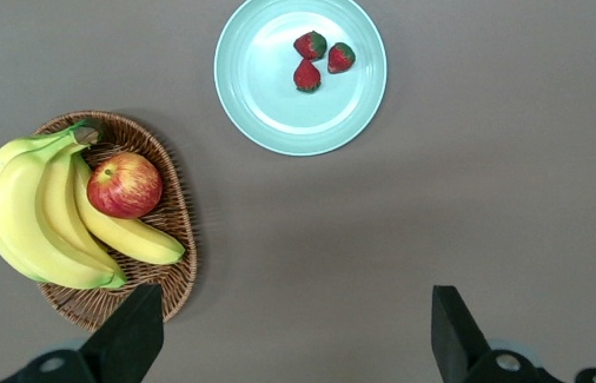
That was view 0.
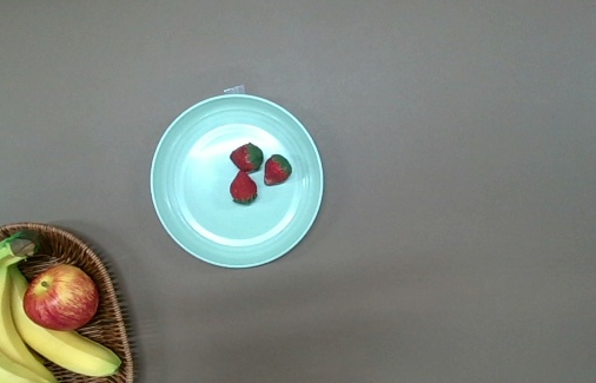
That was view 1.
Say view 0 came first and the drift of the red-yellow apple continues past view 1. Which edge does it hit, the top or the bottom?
The bottom.
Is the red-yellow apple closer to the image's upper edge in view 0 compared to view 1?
Yes.
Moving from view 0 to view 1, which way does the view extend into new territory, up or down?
Up.
